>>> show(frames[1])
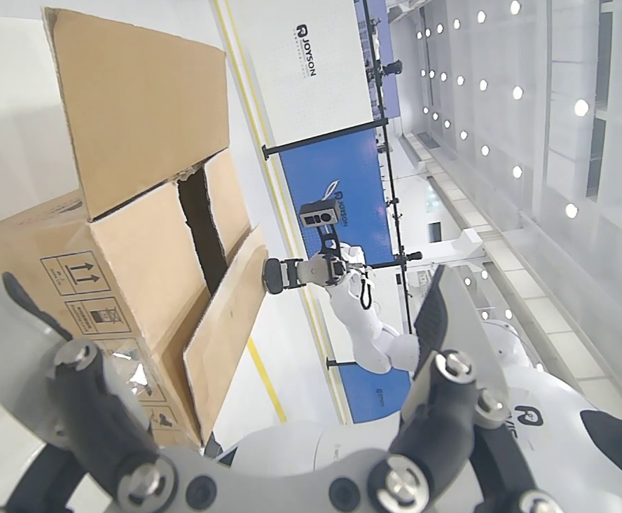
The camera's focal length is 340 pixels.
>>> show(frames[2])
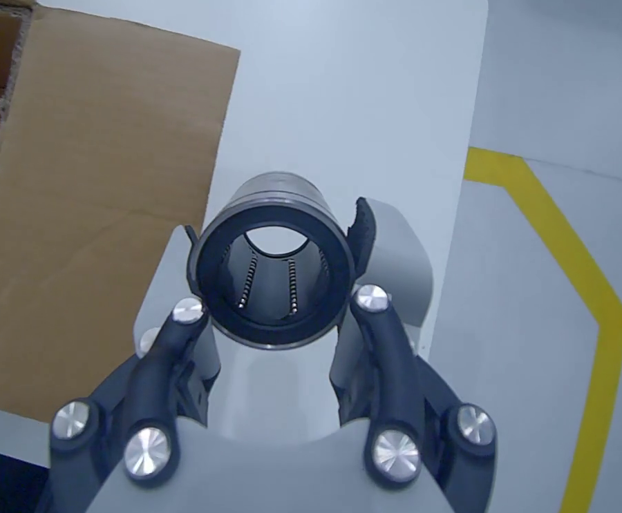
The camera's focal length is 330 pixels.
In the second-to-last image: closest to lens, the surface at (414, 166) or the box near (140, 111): the box near (140, 111)
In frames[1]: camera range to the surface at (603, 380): 4.71 metres
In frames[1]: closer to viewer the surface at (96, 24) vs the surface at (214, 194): the surface at (96, 24)
